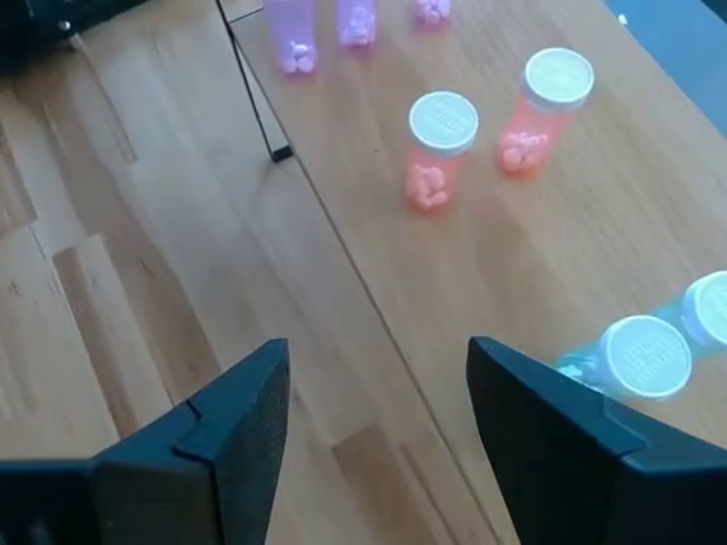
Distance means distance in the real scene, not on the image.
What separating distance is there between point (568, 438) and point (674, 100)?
25.6 centimetres

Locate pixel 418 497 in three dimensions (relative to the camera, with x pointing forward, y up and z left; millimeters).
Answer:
(334, -153, -37)

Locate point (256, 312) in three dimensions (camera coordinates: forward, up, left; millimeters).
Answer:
(375, -31, 83)

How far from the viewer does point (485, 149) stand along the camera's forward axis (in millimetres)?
253

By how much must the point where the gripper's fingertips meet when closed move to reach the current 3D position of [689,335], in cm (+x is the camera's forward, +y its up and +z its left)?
(5.8, -0.2, -10.3)

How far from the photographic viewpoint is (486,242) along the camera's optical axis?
23.7cm

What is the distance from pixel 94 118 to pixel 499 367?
0.463 metres

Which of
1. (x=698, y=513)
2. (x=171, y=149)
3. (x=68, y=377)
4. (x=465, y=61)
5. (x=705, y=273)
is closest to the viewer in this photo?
(x=698, y=513)

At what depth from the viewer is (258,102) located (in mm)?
436

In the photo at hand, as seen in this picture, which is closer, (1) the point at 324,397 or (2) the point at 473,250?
(2) the point at 473,250

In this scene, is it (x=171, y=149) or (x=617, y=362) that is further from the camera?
(x=171, y=149)

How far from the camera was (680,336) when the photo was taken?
160 millimetres

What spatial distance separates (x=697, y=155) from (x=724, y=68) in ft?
5.146

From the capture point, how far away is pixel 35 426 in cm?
34.8

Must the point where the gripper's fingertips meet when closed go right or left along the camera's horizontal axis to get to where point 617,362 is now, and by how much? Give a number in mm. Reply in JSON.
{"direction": "right", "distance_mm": 75}

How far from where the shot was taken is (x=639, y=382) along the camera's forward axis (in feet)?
0.513

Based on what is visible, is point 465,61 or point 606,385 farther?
point 465,61

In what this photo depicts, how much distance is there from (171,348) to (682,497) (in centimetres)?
36.4

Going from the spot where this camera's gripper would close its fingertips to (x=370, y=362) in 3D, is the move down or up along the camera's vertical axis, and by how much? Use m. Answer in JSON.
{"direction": "down", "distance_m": 0.048}

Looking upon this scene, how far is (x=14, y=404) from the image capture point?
0.353 meters

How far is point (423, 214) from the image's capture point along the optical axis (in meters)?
0.242

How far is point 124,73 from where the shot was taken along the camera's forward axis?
0.449 metres

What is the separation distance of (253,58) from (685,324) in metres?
0.245

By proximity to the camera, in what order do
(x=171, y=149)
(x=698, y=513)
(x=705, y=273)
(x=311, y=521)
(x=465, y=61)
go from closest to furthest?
(x=698, y=513) → (x=705, y=273) → (x=465, y=61) → (x=311, y=521) → (x=171, y=149)

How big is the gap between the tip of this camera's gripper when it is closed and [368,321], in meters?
0.264

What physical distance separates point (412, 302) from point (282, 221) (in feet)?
0.655

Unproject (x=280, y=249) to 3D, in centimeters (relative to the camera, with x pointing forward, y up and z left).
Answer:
(39.2, 1.9, 6.7)
